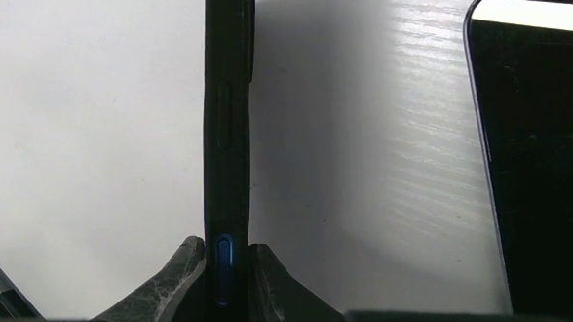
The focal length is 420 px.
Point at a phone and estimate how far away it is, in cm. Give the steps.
Pixel: (231, 271)
Endpoints: (203, 199), (248, 200)
Apparent size = sqrt((248 - 203)**2 + (200 - 199)**2) = 45 px
True size ~ 1.2 cm
Distance = focal length * true size / apparent size = 420 * 1.2 / 45 = 11.2 cm
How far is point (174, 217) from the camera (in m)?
0.226
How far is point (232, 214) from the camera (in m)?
0.111
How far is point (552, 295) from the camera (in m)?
0.117
